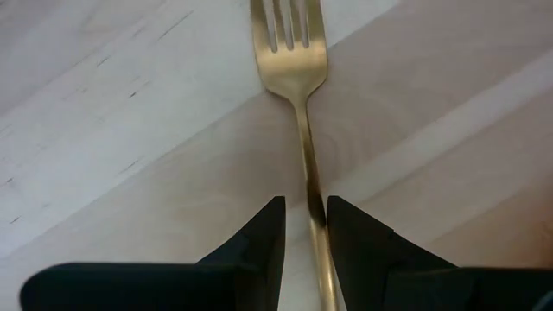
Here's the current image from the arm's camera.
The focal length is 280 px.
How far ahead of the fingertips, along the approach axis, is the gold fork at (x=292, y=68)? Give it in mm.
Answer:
14 millimeters
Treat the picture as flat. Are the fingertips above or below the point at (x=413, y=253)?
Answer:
above
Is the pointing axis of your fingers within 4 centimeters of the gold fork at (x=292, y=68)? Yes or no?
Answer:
no
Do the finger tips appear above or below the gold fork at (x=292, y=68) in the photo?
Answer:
below
